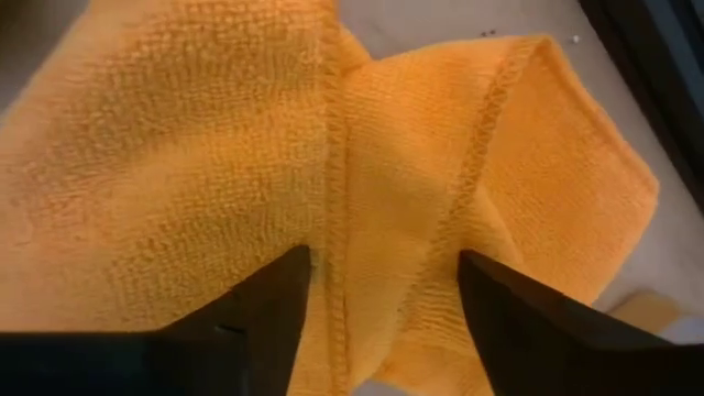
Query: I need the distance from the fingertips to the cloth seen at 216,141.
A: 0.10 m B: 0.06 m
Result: B
